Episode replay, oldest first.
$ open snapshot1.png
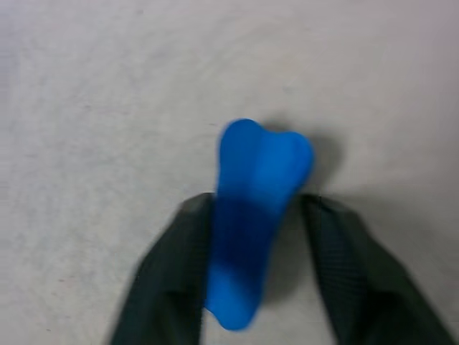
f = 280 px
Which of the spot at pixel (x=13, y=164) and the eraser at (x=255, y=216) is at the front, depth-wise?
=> Pretty sure it's the eraser at (x=255, y=216).
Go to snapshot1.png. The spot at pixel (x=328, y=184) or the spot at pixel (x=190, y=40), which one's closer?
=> The spot at pixel (x=328, y=184).
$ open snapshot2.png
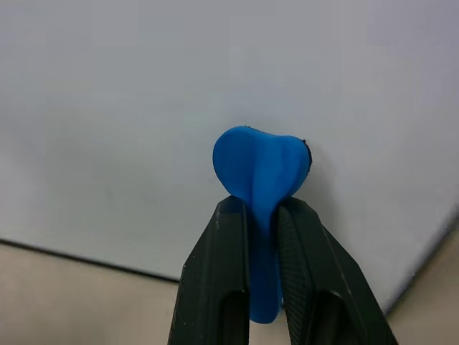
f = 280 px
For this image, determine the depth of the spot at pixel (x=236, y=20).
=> 9.0 cm or so.
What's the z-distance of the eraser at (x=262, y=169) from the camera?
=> 8.8 cm.
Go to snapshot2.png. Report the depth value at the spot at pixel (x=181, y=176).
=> Roughly 12.5 cm from the viewpoint.
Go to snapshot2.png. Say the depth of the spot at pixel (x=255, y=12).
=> 8.8 cm from the camera.
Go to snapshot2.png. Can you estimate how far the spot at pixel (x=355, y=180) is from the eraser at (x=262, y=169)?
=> That's roughly 4.3 cm.
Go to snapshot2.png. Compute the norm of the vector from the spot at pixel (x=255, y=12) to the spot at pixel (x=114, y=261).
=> Approximately 15.7 cm.
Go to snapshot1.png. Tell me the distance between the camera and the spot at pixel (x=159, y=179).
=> I'd estimate 12.4 cm.
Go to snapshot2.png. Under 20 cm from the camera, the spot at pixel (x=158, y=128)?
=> Yes.
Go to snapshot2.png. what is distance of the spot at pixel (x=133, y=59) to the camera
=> Roughly 10.4 cm.
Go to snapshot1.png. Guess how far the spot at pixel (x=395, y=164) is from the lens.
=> The depth is 9.4 cm.
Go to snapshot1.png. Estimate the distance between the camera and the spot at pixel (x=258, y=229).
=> 9.2 cm from the camera.
